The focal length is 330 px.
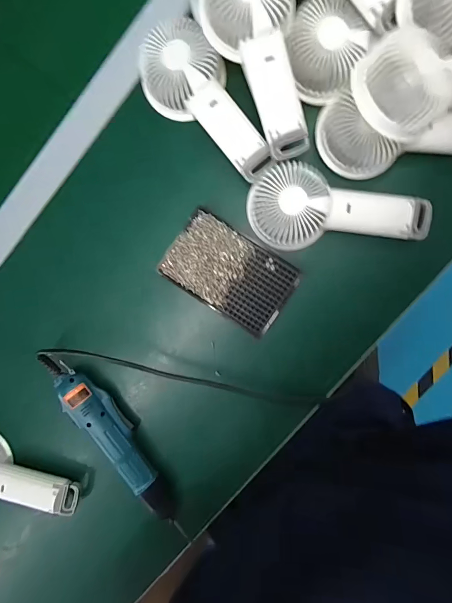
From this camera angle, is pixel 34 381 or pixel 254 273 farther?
pixel 34 381

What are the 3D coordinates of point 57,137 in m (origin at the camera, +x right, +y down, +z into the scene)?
(-0.198, -0.193, 0.389)

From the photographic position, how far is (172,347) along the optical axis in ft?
1.468

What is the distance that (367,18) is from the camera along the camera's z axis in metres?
0.304

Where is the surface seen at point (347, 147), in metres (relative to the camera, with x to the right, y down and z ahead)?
(0.121, -0.153, 0.328)

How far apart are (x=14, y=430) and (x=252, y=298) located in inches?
13.26

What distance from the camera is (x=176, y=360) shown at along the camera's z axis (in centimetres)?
44.6

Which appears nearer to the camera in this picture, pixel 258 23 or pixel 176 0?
pixel 258 23

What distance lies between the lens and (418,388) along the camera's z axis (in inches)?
42.01

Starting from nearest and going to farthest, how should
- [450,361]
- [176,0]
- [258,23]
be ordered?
[258,23] → [176,0] → [450,361]

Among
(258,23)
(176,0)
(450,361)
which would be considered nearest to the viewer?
(258,23)

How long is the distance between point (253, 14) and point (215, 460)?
0.469m

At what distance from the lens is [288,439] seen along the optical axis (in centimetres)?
39.3

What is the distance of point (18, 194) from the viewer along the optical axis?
0.392 metres

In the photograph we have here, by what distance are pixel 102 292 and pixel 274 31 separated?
33.3 cm

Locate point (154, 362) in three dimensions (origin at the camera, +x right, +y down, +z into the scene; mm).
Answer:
(-94, 81, 437)

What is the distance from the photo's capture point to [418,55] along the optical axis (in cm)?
26.9

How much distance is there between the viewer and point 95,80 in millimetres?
378

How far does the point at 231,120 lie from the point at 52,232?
24.4 cm

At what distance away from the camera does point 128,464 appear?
369 millimetres

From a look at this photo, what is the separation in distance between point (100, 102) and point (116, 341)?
28.9 centimetres

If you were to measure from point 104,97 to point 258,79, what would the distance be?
19.1cm

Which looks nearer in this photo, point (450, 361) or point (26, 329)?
point (26, 329)
